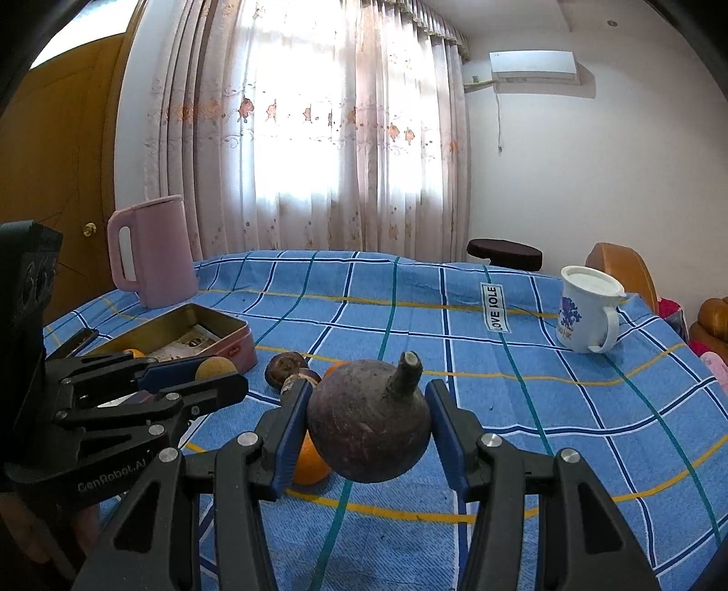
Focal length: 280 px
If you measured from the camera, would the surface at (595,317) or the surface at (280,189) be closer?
surface at (595,317)

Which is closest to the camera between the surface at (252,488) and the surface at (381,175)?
surface at (252,488)

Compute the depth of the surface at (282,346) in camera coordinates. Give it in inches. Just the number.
12.8

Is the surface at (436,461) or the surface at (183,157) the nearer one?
surface at (436,461)

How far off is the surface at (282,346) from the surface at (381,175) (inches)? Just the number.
59.2

